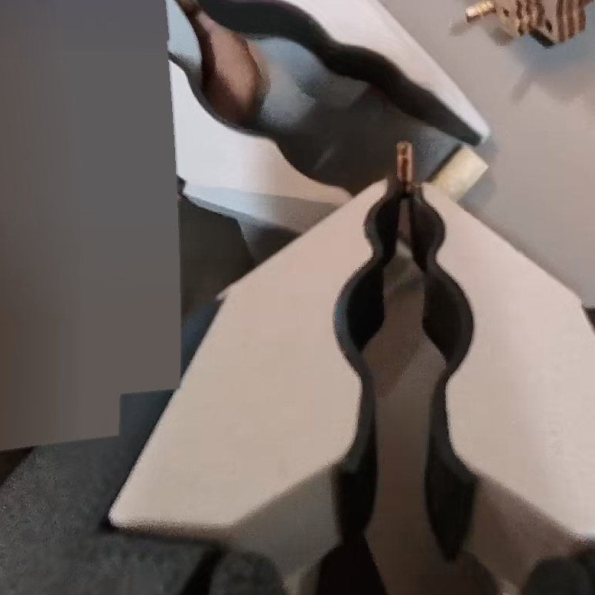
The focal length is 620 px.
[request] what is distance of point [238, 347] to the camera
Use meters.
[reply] 0.090 meters
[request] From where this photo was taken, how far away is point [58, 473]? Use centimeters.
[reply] 7.7 centimeters
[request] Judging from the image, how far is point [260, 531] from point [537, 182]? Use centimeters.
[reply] 12.4 centimeters
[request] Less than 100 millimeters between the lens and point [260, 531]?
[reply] yes
